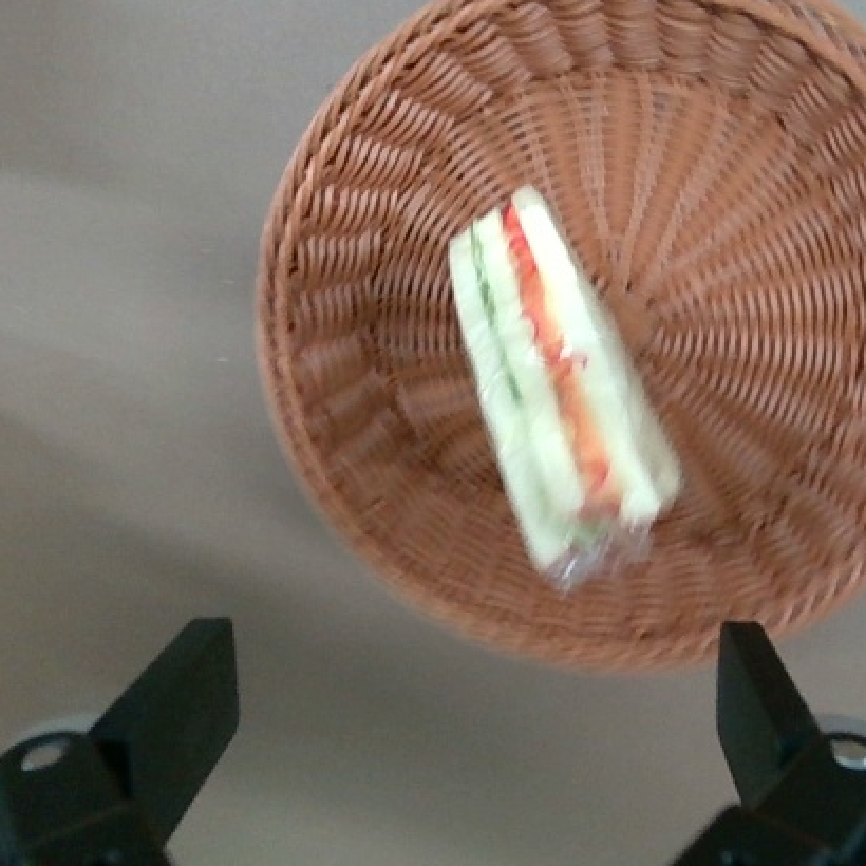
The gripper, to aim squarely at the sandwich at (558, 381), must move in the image up.
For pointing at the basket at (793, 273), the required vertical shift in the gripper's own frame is up.
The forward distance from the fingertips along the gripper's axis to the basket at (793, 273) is 19.9 cm.
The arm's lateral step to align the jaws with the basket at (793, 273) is 12.0 cm to the right.
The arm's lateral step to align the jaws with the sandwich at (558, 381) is 1.8 cm to the right.
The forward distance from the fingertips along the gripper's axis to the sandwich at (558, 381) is 13.3 cm.
